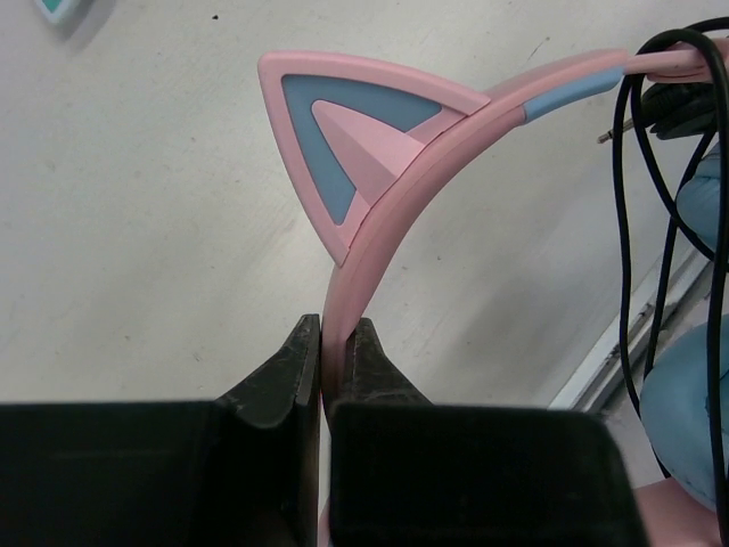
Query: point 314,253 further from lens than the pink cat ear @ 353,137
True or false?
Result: true
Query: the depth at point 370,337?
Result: 12.0 centimeters, roughly.
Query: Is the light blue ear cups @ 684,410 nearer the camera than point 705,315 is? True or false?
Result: true
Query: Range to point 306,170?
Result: Maybe 10.7 centimeters.
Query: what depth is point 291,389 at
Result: 8.7 centimeters, roughly.
